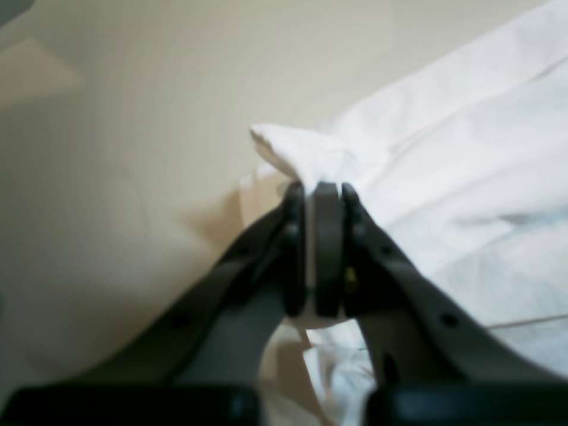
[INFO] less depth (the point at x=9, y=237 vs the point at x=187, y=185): The point at x=187, y=185
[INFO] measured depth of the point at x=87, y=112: 30.2 cm
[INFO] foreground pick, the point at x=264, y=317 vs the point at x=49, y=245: The point at x=264, y=317
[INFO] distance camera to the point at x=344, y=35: 18.1 cm
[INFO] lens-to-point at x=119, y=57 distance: 27.9 cm
